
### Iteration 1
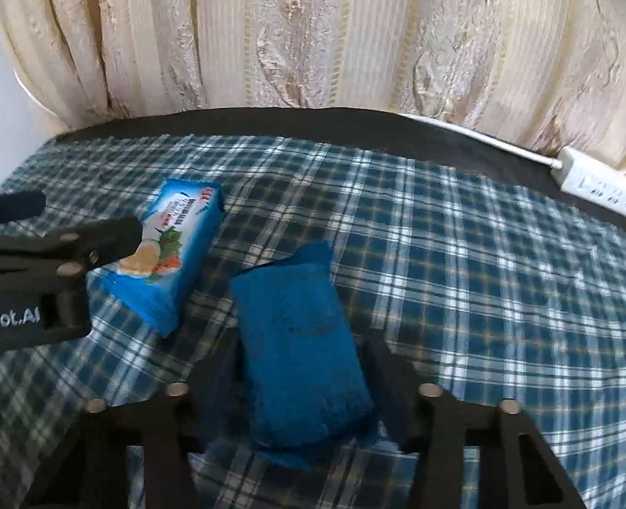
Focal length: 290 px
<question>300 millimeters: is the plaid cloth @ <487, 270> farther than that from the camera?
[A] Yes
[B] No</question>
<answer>[B] No</answer>

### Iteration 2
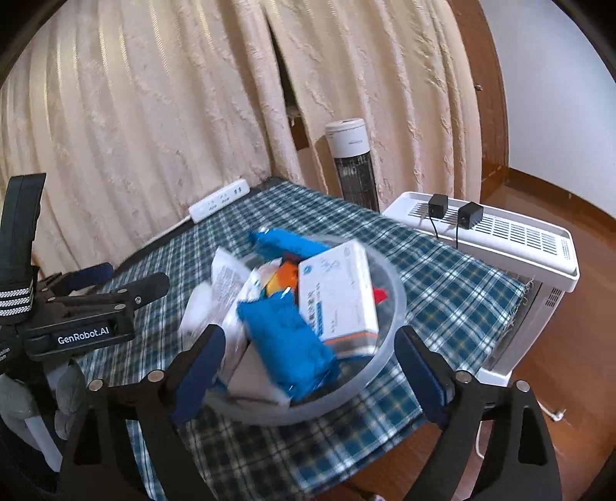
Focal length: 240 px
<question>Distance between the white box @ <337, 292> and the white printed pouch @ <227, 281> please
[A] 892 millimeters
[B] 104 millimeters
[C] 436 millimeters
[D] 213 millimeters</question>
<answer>[B] 104 millimeters</answer>
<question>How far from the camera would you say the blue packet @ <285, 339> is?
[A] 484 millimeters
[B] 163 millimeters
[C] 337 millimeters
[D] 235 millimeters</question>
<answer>[B] 163 millimeters</answer>
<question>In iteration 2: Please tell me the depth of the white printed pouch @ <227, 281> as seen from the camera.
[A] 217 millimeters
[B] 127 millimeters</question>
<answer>[A] 217 millimeters</answer>
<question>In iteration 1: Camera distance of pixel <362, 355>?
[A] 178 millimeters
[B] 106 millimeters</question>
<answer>[B] 106 millimeters</answer>
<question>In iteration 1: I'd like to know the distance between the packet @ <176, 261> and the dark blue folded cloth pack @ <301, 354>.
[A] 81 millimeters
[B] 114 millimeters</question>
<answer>[A] 81 millimeters</answer>
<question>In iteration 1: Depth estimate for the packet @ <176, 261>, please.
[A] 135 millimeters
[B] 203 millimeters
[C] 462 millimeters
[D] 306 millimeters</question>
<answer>[A] 135 millimeters</answer>
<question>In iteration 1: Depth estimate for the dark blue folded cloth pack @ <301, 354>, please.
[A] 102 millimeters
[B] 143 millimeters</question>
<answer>[A] 102 millimeters</answer>
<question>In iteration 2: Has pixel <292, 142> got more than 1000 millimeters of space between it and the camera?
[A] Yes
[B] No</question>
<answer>[B] No</answer>
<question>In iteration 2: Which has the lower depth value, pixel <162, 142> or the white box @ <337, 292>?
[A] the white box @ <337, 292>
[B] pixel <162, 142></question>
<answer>[A] the white box @ <337, 292></answer>
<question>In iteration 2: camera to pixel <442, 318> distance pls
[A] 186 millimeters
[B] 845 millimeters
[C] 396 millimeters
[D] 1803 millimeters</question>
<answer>[A] 186 millimeters</answer>
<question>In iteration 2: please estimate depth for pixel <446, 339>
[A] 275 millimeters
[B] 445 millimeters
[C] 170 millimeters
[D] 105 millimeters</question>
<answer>[C] 170 millimeters</answer>
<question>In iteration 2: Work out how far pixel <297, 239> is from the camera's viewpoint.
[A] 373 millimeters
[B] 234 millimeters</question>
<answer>[B] 234 millimeters</answer>
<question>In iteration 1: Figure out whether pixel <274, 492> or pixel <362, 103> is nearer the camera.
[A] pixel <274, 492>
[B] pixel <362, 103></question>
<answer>[A] pixel <274, 492></answer>
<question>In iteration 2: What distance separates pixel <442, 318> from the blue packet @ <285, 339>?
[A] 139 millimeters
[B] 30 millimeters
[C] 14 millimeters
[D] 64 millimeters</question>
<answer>[A] 139 millimeters</answer>
